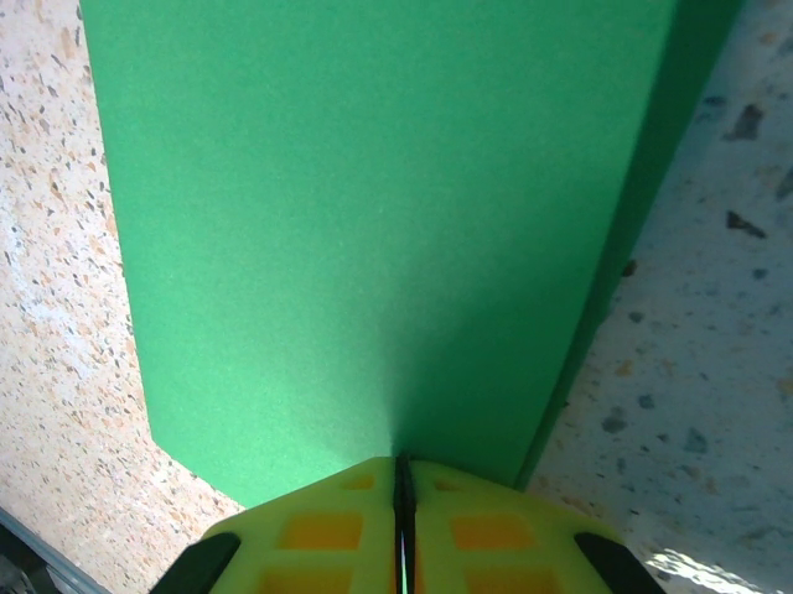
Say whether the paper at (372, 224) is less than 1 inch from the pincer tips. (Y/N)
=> N
